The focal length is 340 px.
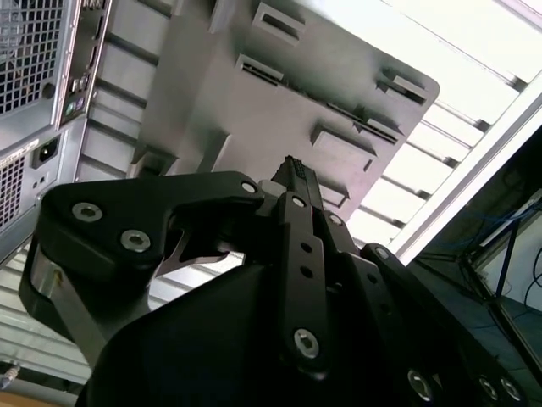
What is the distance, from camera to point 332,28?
252 mm

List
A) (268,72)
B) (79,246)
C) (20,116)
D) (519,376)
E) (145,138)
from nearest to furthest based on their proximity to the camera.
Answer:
(79,246) → (20,116) → (268,72) → (145,138) → (519,376)

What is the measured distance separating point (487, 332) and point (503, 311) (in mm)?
774

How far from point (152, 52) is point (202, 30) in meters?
0.049

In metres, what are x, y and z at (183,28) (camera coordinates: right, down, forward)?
(-0.067, -0.132, 0.256)

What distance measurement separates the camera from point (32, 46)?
0.184 metres

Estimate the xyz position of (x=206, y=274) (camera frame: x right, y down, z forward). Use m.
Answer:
(-0.076, 0.088, 0.401)

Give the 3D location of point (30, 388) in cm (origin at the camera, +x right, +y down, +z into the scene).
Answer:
(-61.9, 48.6, 86.0)

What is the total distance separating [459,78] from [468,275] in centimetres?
115.3

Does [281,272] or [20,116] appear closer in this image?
[281,272]

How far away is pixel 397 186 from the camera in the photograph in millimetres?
327

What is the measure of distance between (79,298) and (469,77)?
0.309m

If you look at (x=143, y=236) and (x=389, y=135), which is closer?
(x=143, y=236)

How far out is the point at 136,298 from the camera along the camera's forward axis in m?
0.076

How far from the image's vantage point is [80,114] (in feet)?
0.914

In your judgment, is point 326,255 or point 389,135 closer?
point 326,255

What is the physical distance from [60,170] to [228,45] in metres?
0.201

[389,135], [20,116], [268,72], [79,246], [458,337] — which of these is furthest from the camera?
[389,135]

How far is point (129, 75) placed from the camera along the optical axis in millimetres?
283

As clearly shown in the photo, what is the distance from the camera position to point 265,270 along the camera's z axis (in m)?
0.091

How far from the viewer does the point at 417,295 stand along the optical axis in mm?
108

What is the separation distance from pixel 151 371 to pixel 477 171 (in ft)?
1.120

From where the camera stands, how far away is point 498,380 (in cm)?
8.2
